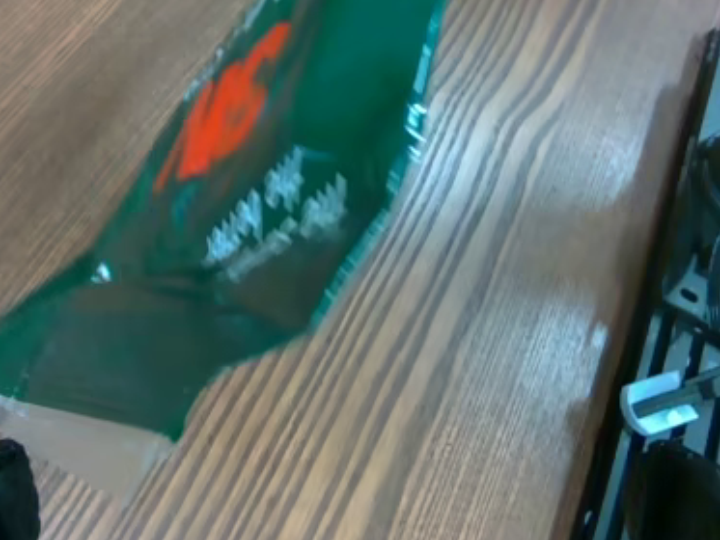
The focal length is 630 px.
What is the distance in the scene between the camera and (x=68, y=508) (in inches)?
10.59

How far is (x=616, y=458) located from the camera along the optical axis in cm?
31.9

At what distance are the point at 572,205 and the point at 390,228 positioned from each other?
0.385ft

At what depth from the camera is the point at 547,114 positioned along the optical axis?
0.401 metres

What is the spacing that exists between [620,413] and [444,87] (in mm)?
215

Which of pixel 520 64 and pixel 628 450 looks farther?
pixel 520 64

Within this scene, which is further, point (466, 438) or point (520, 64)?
point (520, 64)

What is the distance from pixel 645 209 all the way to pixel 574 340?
4.16 inches

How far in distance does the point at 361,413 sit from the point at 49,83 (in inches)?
9.58

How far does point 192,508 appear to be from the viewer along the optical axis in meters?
0.281

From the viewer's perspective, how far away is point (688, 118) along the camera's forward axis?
429 mm

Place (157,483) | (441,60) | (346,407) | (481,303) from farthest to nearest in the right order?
1. (441,60)
2. (481,303)
3. (346,407)
4. (157,483)

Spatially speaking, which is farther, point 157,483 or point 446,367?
point 446,367

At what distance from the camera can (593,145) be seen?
1.318ft

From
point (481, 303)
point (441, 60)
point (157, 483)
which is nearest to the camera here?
point (157, 483)

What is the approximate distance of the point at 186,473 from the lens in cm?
28.5

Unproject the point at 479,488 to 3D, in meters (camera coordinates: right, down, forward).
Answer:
(0.059, 0.108, 0.314)

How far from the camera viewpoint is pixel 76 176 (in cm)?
31.8

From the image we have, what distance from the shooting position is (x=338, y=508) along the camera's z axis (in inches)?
11.64

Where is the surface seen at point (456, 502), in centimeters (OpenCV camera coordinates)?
(4.7, 11.3, 31.0)

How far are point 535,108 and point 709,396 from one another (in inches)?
7.69

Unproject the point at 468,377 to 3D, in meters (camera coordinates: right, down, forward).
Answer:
(0.056, 0.056, 0.332)

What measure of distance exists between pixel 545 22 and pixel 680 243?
177 mm
